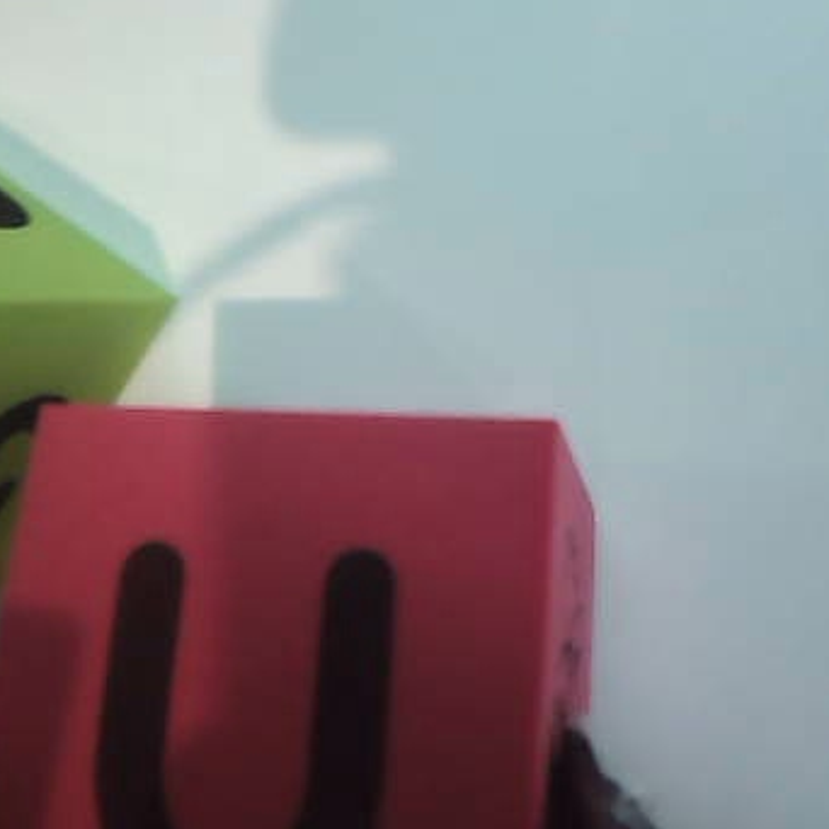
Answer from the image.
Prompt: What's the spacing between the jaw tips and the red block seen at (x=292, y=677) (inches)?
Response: Something like 0.4 in.

